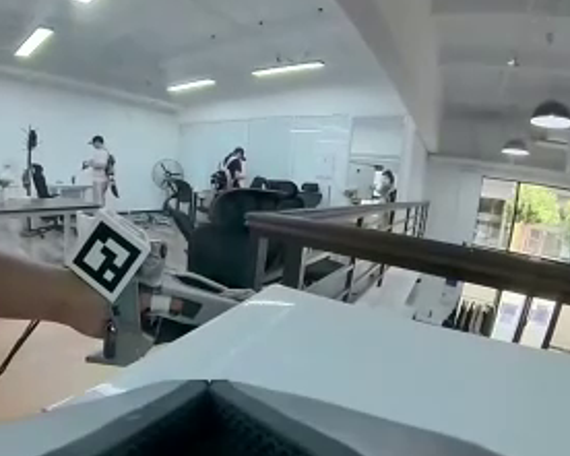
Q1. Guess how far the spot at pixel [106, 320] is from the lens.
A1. The depth of the spot at pixel [106, 320] is 262 mm.

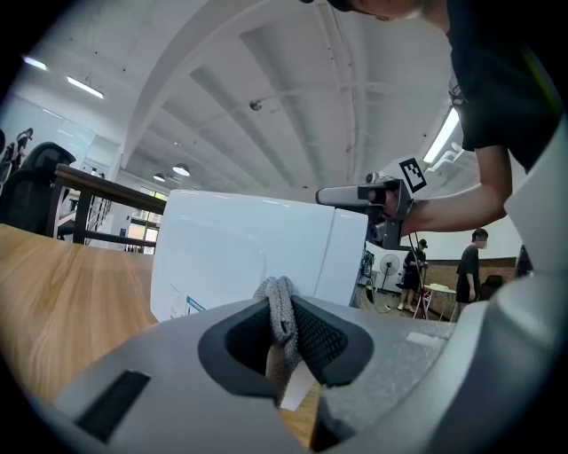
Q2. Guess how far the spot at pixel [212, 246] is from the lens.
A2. The depth of the spot at pixel [212, 246] is 144 mm.

